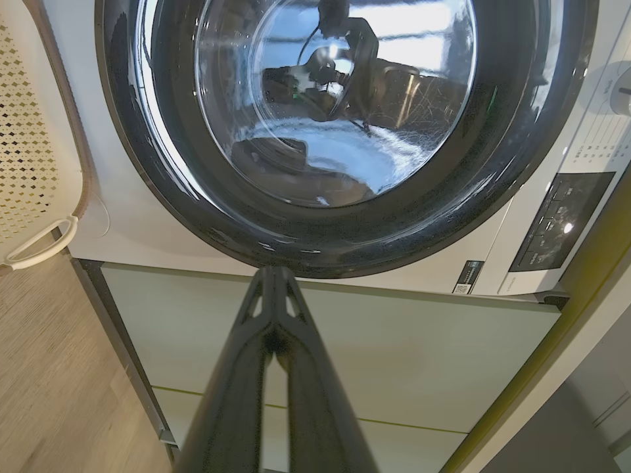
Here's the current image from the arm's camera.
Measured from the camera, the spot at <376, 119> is 380 mm away.
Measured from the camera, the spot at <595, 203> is 426 mm away.
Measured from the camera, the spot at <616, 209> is 426 mm away.
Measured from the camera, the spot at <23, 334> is 467 mm away.
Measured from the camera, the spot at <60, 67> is 339 mm away.
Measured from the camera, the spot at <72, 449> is 607 mm away.
